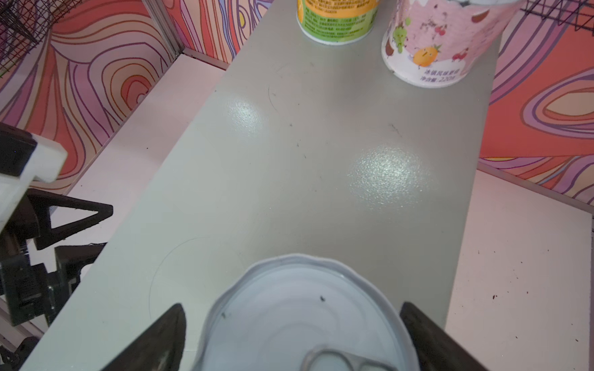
farther from camera: point <115, 307> or point <432, 43>?
Answer: point <432, 43>
Distance from camera: which is greater, point <371, 214> or point <550, 222>?
Answer: point <550, 222>
How far into the scene is point <343, 166>, counting from the camera?
Answer: 17cm
the depth at point <88, 338>?
Answer: 13cm
Length of the straight line joining point <550, 222> and point <88, 338>?
Answer: 77cm
how far away is point <499, 69> from the camera in this shot
Answer: 41cm
